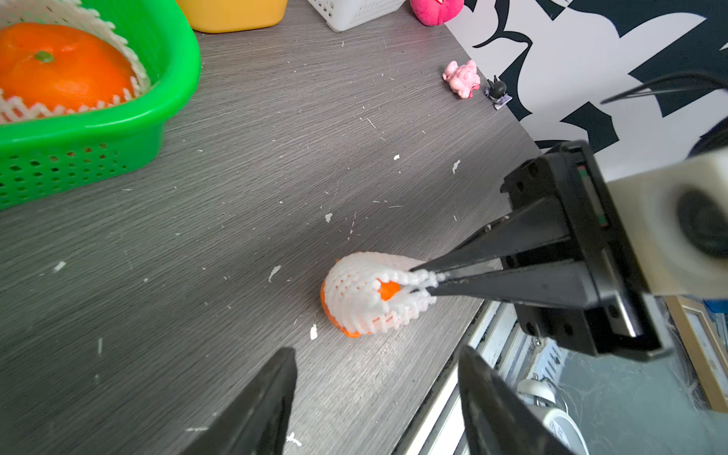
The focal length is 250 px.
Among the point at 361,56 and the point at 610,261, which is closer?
the point at 610,261

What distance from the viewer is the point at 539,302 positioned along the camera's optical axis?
0.12 metres

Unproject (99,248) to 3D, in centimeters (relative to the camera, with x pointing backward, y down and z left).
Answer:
(-17.9, 1.9, 19.2)

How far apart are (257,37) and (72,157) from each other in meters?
0.25

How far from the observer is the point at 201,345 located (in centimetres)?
18.5

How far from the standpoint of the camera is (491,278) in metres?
0.13

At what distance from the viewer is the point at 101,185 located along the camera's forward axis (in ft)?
0.63

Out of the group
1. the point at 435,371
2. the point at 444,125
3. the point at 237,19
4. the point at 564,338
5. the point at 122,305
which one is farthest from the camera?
the point at 444,125

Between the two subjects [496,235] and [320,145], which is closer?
[496,235]

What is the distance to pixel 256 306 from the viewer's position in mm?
210

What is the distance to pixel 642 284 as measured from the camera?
0.378 feet

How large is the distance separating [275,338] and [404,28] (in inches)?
21.49

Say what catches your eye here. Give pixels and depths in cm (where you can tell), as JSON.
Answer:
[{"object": "table", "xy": [236, 197], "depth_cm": 23.4}, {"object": "foam net", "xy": [351, 291]}]

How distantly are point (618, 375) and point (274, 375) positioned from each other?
0.54m

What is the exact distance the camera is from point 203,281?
19.9 cm

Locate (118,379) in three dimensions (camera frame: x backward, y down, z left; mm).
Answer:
(-161, 95, 160)

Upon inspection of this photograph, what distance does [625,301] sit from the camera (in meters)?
0.12

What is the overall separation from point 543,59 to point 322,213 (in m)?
0.60
